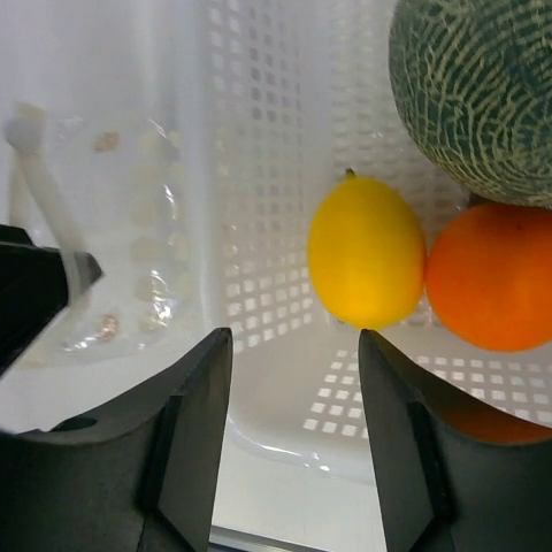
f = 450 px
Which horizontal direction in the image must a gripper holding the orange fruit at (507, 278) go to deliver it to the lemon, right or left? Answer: Left.
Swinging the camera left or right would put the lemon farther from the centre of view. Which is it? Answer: Left.
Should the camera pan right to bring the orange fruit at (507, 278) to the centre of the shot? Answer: Yes.
